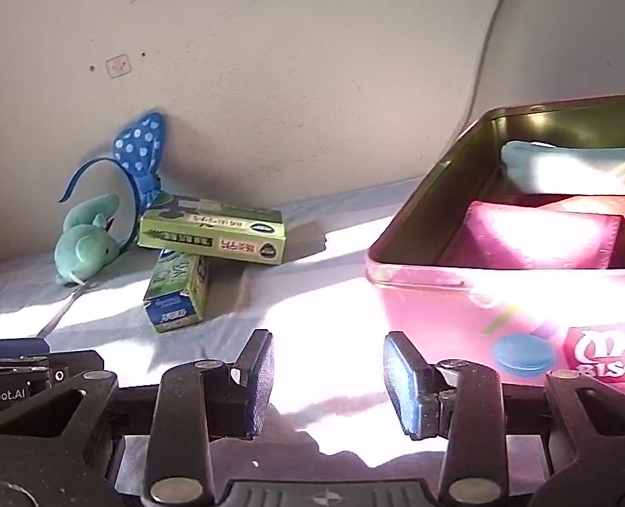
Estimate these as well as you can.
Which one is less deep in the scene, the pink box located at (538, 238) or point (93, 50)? pink box located at (538, 238)
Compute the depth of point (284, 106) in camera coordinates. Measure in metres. 0.548
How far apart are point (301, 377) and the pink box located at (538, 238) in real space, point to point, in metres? 0.155
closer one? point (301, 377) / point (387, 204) point (301, 377)
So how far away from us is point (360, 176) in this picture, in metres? 0.571
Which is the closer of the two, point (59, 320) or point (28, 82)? point (59, 320)
